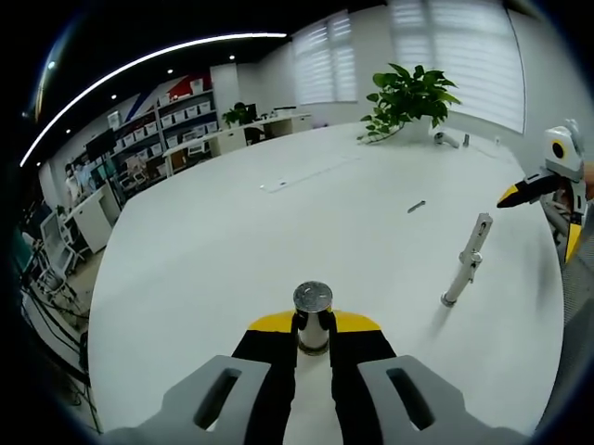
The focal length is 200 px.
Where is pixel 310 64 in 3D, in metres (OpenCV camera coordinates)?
(0.002, -2.995, 2.709)

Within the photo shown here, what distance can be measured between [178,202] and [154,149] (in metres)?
4.586

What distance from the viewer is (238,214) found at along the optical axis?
33.3 cm

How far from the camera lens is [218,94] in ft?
11.827

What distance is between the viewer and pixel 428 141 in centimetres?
73.2

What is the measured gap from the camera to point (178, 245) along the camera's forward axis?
27.6 cm

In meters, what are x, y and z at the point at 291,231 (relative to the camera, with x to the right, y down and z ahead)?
(-0.026, 0.006, 0.277)

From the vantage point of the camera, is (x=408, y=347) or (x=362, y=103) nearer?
(x=408, y=347)

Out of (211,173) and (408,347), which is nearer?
(408,347)

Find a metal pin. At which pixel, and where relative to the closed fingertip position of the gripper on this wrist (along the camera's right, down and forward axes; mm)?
[313, 311], offset (-2, -18, -26)

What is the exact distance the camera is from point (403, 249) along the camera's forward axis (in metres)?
0.223

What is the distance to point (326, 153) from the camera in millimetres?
595

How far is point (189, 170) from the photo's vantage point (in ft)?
2.346

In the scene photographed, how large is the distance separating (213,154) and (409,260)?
346.1 cm

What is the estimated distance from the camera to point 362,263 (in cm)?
21.4

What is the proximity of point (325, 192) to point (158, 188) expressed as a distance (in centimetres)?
66.7

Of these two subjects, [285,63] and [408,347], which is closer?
[408,347]

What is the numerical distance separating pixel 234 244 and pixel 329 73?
3496 mm
